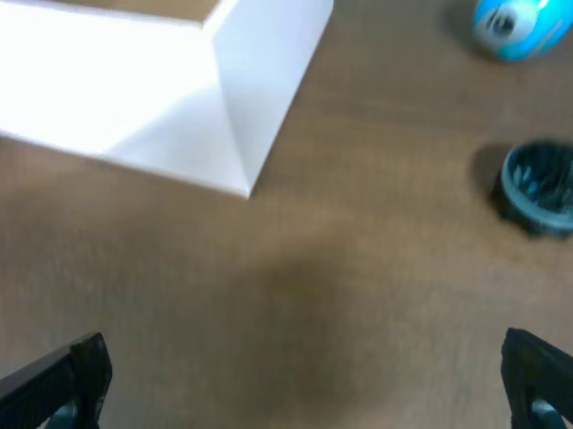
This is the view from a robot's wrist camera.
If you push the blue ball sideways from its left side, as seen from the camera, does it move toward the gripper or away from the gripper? away from the gripper
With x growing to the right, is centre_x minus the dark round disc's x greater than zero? no
